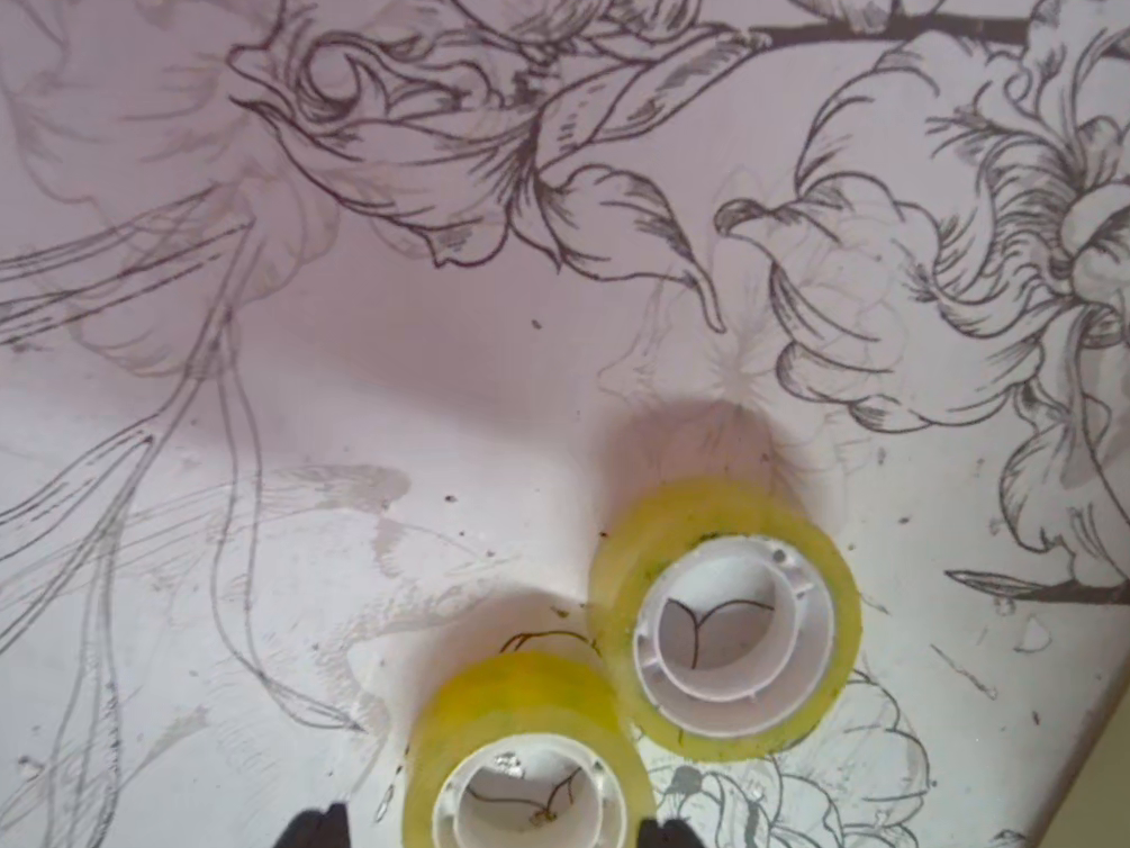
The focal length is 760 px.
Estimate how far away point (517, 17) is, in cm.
12.6
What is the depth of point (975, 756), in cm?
15.9
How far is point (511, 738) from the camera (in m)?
0.134
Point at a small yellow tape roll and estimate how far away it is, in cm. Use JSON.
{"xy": [526, 800], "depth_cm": 15.6}
